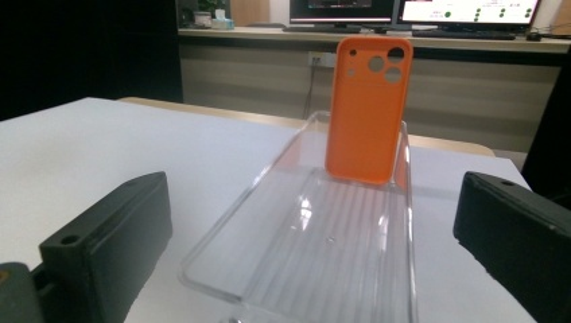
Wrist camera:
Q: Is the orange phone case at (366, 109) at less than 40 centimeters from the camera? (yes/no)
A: yes
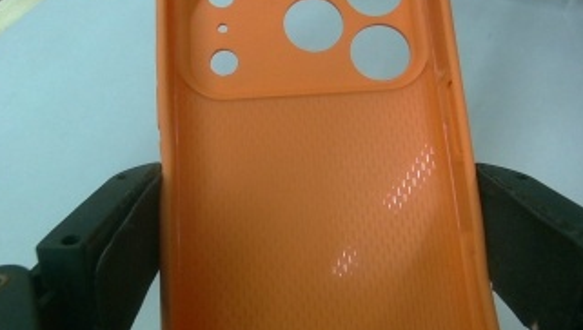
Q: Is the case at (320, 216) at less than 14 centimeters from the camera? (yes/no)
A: yes
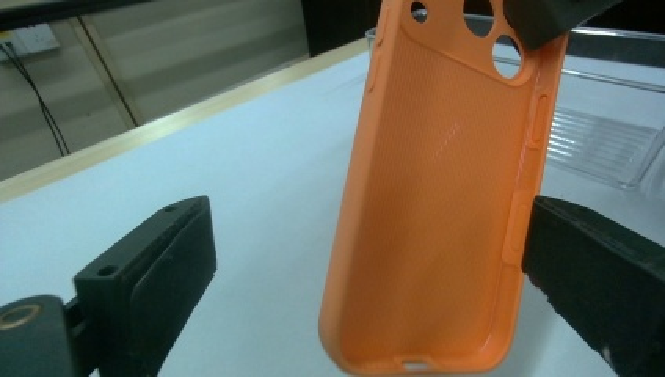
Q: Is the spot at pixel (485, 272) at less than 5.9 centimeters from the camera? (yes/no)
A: no
